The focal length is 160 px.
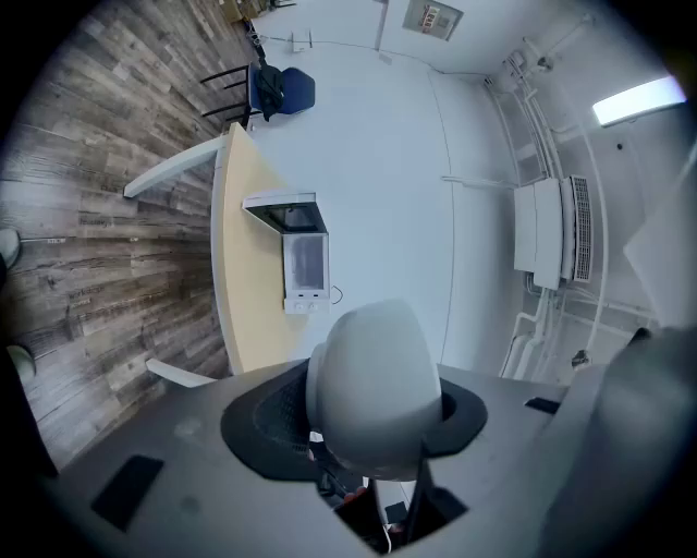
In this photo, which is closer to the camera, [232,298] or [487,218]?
[232,298]

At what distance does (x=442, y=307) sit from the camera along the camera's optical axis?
146.2cm

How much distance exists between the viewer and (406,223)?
1.308 meters

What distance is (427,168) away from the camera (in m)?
1.233

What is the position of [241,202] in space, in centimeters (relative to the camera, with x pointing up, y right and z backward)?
(24.7, -35.3, -44.8)

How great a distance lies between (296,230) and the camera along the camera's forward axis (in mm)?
726

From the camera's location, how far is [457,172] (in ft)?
4.095

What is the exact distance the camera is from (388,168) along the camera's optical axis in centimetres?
121.9

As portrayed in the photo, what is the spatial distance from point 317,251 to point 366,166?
94.3 centimetres

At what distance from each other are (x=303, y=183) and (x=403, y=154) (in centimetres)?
90.4

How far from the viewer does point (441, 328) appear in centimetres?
149.9

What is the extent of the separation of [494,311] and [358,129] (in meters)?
2.357

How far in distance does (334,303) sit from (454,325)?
1251mm

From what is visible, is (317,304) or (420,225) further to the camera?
(420,225)

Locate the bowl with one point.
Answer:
[375, 387]

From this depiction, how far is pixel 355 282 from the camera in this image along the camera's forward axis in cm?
136.4

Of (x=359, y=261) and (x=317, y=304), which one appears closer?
(x=317, y=304)

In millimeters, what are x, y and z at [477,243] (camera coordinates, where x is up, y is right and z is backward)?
(345, 1269, -1383)
